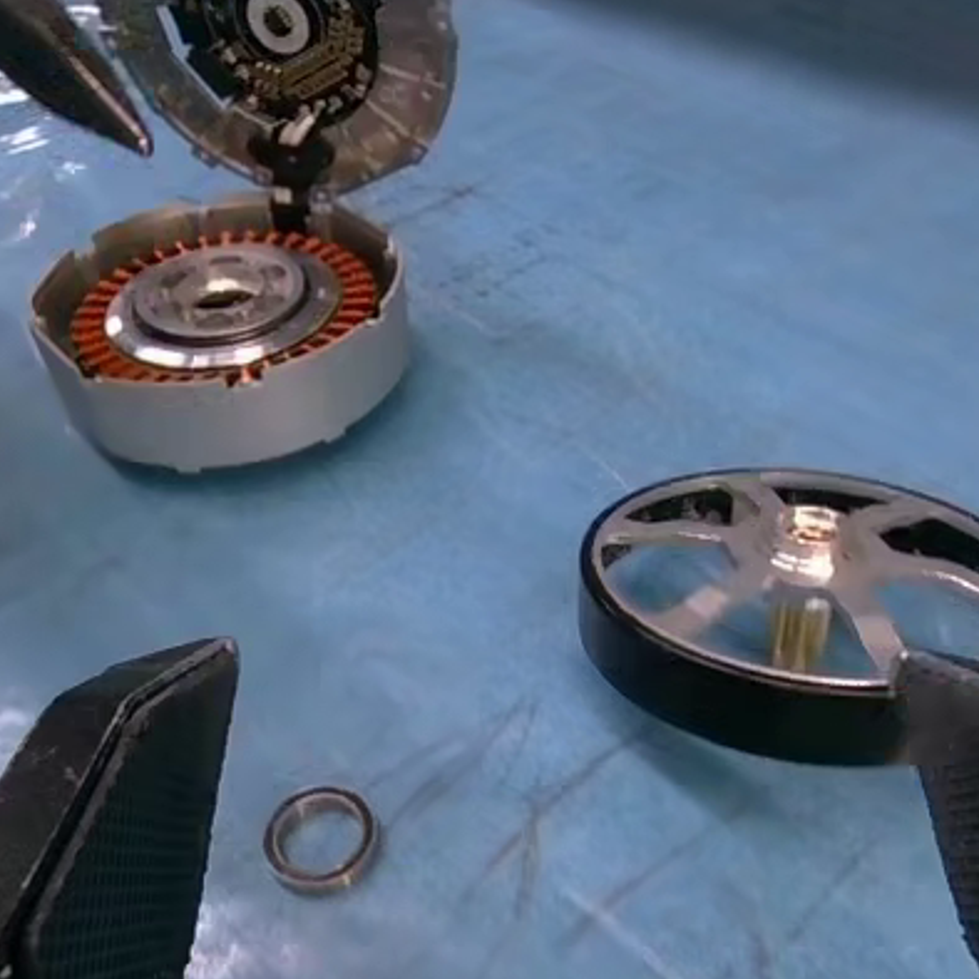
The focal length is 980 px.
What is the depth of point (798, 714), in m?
0.153
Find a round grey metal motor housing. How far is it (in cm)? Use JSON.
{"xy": [177, 423], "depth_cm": 22.8}
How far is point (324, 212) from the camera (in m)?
0.272
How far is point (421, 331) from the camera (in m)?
0.290
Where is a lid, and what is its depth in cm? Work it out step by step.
Pixel: (304, 80)
Edges: (137, 81), (453, 81)
Span in pixels = 453 - 137 = 316 px
Real span: about 8.2 cm
Distance from the camera = focal length * real span / span in pixels = 980 * 8.2 / 316 = 25.4 cm
